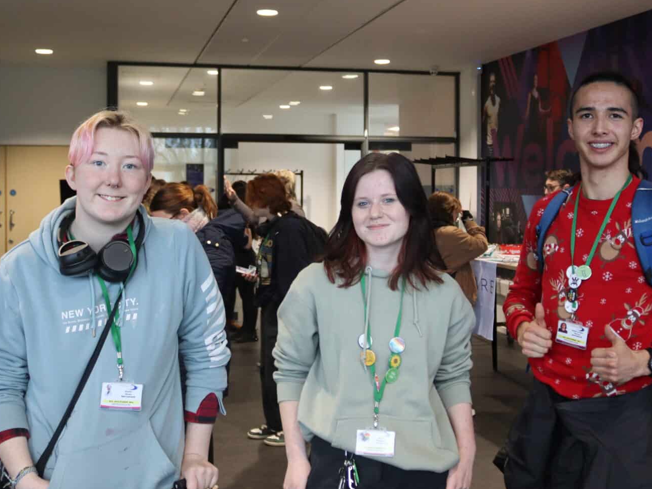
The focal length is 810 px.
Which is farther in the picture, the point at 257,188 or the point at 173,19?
the point at 173,19

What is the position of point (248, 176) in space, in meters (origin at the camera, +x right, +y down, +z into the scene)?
(-1.08, -0.95, 11.20)

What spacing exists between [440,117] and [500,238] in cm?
200

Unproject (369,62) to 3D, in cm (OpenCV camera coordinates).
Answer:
(52, -218, 960)

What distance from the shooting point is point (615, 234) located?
2.05 meters

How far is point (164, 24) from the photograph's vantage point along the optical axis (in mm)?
7129

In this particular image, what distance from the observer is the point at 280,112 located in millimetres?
10143

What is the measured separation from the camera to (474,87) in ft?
32.7

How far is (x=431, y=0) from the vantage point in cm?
615

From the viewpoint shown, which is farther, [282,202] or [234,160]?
[234,160]

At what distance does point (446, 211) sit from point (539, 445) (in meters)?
3.08

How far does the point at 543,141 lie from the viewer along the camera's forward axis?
818 cm

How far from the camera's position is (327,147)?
13.5 metres

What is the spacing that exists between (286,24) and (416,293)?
571 centimetres

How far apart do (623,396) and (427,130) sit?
8577 millimetres

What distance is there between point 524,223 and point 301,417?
7122mm

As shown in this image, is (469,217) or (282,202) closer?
(282,202)

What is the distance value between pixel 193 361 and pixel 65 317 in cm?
33

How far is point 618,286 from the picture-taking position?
2028mm

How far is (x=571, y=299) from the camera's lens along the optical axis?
2.09 metres

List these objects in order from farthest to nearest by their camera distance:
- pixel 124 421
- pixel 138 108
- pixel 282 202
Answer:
pixel 138 108, pixel 282 202, pixel 124 421

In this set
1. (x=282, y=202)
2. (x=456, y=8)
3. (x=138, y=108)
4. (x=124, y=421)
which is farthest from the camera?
(x=138, y=108)

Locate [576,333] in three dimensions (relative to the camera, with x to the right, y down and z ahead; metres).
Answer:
(0.63, 0.22, 2.03)
